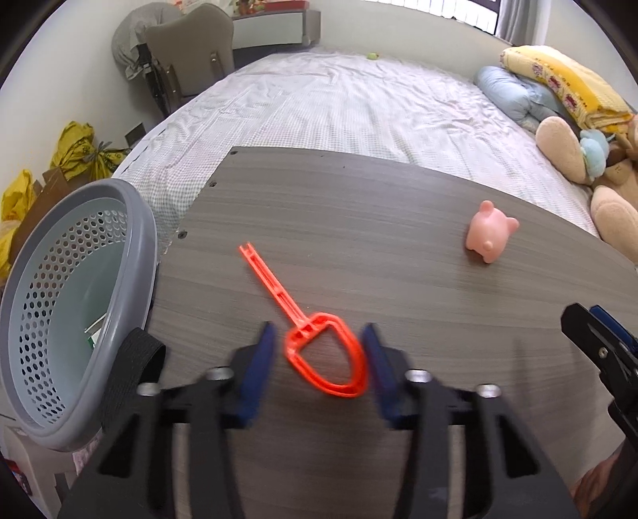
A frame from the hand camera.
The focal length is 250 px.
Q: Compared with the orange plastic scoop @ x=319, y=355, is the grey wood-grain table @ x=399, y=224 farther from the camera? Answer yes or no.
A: yes
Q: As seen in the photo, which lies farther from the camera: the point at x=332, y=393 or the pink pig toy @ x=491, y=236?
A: pink pig toy @ x=491, y=236
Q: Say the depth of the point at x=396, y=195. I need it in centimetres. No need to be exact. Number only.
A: 18
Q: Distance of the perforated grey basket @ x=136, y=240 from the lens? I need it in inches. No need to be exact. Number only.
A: 5
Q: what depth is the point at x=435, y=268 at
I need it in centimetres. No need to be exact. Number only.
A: 15
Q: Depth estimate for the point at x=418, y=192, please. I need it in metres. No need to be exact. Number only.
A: 0.19
